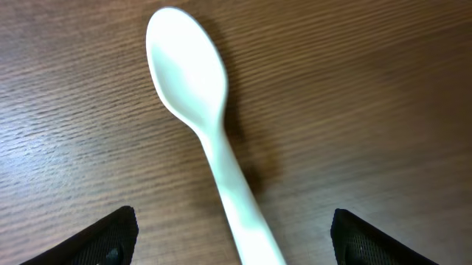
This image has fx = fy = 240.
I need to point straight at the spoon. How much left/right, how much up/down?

Left: 2.3 cm, up: 5.5 cm

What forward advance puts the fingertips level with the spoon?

About 4.5 cm

